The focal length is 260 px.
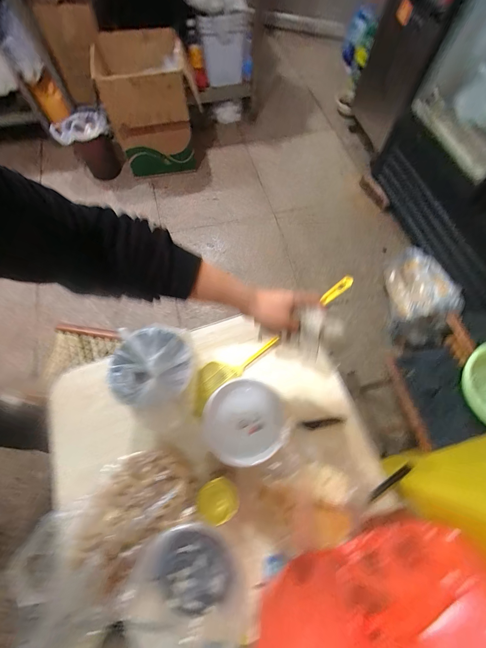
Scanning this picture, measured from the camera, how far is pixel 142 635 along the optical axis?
16.30 inches

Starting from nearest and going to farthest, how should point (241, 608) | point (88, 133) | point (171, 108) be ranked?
point (241, 608) → point (171, 108) → point (88, 133)

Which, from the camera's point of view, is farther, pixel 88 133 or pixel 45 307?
pixel 88 133

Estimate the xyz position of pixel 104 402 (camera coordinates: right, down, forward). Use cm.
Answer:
(-29.7, 16.9, 56.0)

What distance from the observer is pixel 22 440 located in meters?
0.552

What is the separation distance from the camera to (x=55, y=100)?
1.408 m

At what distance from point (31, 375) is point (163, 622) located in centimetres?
105.9

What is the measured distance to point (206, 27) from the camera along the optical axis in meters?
1.346

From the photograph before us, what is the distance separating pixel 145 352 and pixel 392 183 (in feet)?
5.278

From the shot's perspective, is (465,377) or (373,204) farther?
(373,204)

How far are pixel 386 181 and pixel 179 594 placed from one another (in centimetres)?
183.2

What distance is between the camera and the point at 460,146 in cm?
119.3

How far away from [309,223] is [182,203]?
0.727m

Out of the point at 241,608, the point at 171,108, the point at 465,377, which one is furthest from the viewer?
the point at 171,108

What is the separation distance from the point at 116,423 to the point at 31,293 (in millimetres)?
1006

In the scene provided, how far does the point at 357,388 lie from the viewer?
1.107 metres

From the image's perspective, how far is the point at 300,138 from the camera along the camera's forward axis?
66.93 inches

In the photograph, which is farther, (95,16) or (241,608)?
(95,16)

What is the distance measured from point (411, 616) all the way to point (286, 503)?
19.2cm

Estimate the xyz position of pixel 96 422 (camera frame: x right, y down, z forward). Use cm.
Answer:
(-30.7, 20.6, 54.6)

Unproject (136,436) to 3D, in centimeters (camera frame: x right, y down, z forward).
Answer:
(-21.3, 22.5, 52.5)

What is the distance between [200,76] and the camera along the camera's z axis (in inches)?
60.24

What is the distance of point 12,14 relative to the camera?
111.2 centimetres
